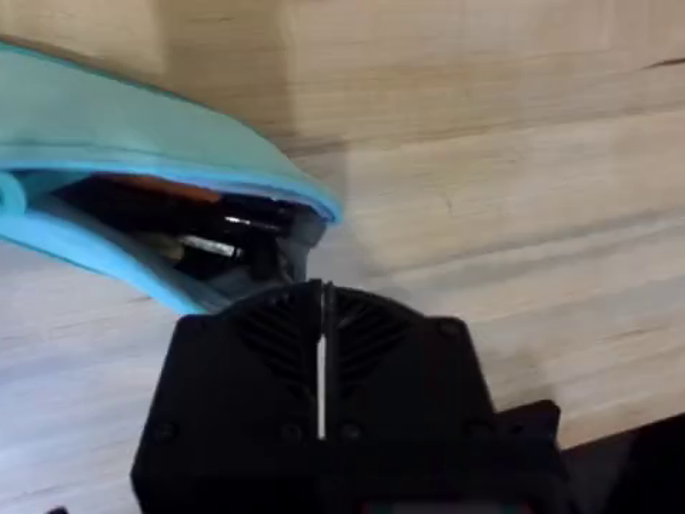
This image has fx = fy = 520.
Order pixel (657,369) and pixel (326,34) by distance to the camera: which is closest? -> pixel (326,34)
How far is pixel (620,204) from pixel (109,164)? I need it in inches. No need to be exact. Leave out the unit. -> 15
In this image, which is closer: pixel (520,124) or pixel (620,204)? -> pixel (520,124)
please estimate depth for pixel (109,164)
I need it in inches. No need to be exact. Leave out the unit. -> 7
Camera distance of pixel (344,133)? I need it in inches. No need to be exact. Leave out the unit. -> 12
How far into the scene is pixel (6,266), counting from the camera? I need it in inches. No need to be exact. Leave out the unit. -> 11
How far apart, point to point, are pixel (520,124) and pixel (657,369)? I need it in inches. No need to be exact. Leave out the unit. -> 12
